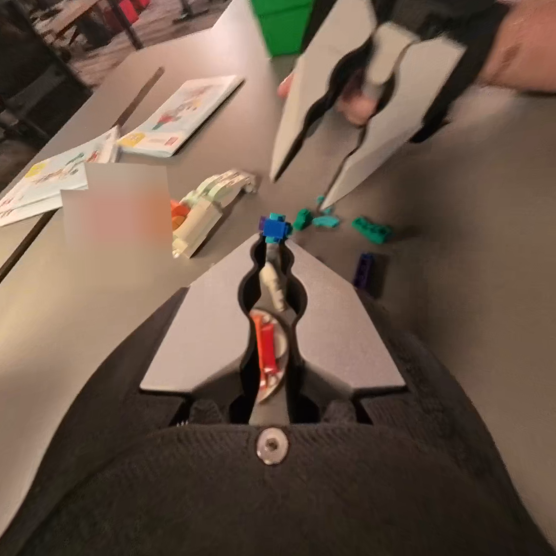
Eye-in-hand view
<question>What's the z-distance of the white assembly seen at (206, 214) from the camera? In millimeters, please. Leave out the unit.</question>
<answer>221</answer>
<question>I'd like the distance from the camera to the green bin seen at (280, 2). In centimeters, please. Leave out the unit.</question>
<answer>31.7</answer>
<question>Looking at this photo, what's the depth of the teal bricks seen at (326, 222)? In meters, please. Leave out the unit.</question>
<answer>0.213</answer>
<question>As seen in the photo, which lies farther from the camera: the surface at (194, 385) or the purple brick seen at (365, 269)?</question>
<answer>purple brick seen at (365, 269)</answer>
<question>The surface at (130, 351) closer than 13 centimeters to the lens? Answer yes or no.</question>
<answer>Yes</answer>
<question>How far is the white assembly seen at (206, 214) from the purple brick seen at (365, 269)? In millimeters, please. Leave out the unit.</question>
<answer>136</answer>
